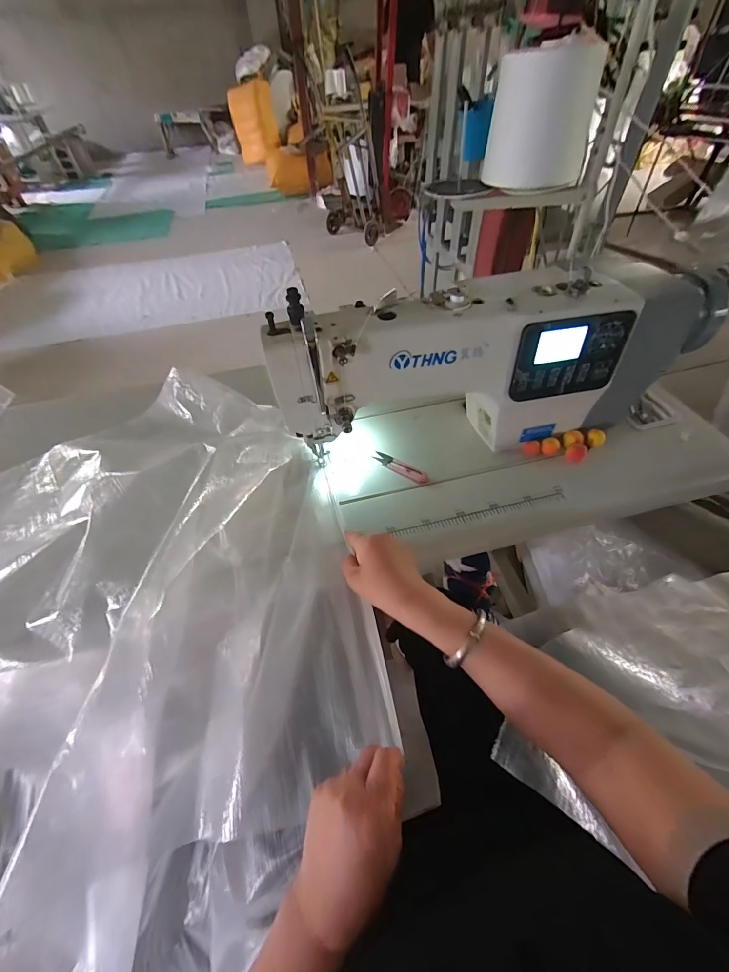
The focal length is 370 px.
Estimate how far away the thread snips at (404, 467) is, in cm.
59.3
